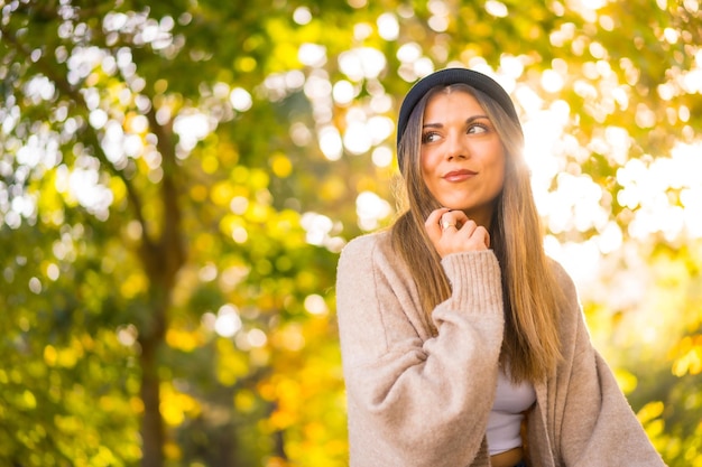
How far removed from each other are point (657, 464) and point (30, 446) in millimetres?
3088

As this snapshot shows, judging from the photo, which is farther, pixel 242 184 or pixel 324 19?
pixel 242 184

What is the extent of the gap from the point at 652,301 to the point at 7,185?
4236mm

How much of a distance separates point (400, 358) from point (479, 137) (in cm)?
72

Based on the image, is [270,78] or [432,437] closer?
[432,437]

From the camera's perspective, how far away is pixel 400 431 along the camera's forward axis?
6.70 ft

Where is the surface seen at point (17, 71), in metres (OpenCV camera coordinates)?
(-1.44, -0.70, 3.71)

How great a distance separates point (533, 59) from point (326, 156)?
4.73 meters

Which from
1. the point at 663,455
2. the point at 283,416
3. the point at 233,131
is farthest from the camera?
the point at 283,416

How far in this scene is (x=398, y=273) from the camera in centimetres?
237

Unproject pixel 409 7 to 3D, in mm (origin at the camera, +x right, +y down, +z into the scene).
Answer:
(325, -1252, 4754)

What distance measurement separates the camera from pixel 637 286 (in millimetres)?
6266

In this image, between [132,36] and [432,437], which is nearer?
[432,437]

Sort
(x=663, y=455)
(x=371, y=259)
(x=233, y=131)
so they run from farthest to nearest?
1. (x=233, y=131)
2. (x=663, y=455)
3. (x=371, y=259)

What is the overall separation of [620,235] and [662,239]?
88 cm

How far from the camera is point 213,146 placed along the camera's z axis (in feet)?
21.3

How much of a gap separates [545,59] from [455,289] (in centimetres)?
257

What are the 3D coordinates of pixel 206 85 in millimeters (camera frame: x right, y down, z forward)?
(-847, -870, 5055)

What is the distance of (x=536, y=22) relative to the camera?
4293 mm

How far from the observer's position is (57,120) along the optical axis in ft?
15.3

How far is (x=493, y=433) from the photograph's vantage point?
2396 mm

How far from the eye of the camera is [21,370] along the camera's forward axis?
4.58 meters

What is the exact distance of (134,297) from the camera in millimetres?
6438
